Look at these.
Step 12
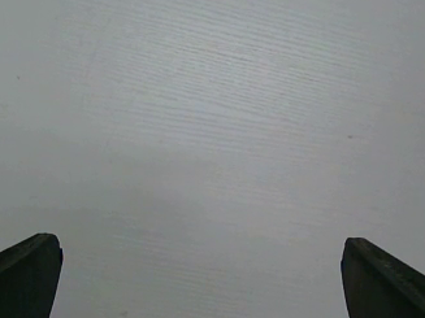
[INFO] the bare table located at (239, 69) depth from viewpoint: 38.8 cm.
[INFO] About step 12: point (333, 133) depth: 39.7 cm.
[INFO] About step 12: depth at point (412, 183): 40.4 cm.
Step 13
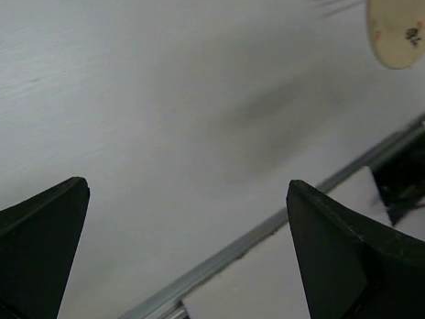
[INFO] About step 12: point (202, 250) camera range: 37.8 cm.
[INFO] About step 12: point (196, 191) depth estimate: 37.9 cm.
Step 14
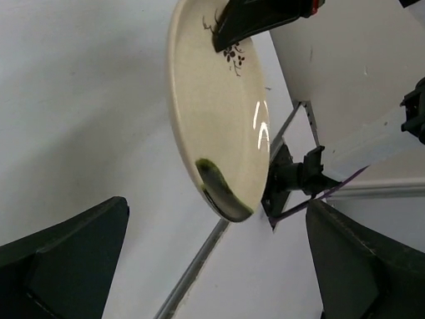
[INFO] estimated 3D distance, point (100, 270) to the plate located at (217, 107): 14.3 cm.
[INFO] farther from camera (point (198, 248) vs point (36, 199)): Point (198, 248).
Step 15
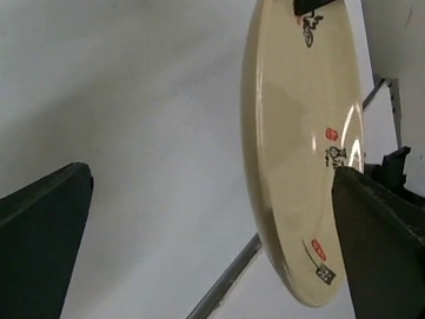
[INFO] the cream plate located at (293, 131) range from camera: 20.9 cm.
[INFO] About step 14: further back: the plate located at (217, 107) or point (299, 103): Point (299, 103).
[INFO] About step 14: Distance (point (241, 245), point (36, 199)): 37.7 cm.
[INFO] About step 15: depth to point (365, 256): 11.3 cm.
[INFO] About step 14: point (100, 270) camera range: 12.1 cm.
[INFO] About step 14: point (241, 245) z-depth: 60.0 cm.
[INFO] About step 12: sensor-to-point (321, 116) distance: 39.6 cm.
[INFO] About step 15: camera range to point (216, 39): 49.1 cm.
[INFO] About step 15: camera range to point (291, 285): 16.1 cm.
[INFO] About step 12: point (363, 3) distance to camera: 40.5 cm.
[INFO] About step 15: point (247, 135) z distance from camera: 14.1 cm.
